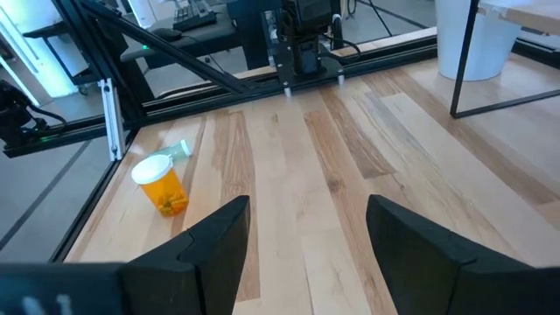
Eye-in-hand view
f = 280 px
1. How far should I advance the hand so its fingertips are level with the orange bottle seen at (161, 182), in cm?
19.6
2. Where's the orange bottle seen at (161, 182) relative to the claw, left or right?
left
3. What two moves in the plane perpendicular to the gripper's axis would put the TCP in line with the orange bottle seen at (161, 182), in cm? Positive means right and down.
(-15.1, 8.3)
